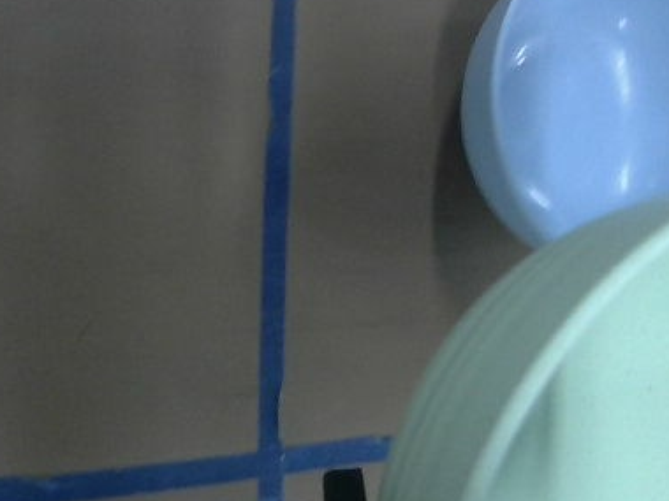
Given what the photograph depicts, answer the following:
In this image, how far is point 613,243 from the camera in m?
0.114

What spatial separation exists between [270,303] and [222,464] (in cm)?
6.2

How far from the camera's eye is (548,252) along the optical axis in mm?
128

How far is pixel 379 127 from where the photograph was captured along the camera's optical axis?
328 millimetres

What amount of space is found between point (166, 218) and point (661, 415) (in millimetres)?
186

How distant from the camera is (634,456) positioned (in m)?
0.164

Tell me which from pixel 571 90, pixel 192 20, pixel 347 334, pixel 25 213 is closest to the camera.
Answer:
pixel 25 213

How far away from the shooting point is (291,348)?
31.5 centimetres

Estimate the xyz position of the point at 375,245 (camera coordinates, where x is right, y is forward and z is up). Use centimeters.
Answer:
(1.7, 32.9, 0.2)

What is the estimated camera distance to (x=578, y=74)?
35.3 centimetres

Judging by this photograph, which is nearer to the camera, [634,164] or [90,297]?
[90,297]

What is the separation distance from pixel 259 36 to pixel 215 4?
20mm

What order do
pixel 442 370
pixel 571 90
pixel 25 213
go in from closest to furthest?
pixel 442 370 < pixel 25 213 < pixel 571 90

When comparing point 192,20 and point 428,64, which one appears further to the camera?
point 428,64

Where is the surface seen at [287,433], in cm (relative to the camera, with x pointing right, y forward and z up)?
(-1.8, 31.5, -7.0)

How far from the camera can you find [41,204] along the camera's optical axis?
0.904ft

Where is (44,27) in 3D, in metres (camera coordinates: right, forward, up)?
(-0.099, 0.275, 0.076)

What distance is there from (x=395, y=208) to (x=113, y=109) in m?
0.117

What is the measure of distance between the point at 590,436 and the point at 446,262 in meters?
0.185

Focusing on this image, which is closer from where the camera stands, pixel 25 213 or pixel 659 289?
pixel 659 289

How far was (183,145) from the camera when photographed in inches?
11.64

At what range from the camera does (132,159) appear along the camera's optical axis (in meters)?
0.288

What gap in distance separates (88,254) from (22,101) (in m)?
0.056
